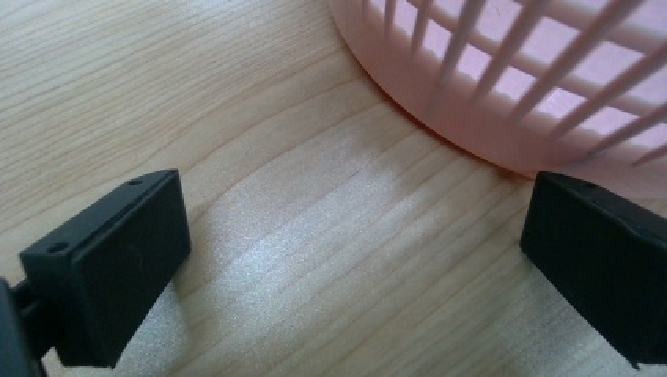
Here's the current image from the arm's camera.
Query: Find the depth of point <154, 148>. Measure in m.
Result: 0.112 m from the camera.
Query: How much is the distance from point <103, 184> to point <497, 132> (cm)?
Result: ~12.1 cm
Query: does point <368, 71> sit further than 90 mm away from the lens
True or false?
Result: true
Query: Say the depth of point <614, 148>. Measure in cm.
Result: Around 8.0 cm.
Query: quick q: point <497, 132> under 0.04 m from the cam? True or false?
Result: false
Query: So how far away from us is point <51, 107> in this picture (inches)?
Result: About 4.6 in.
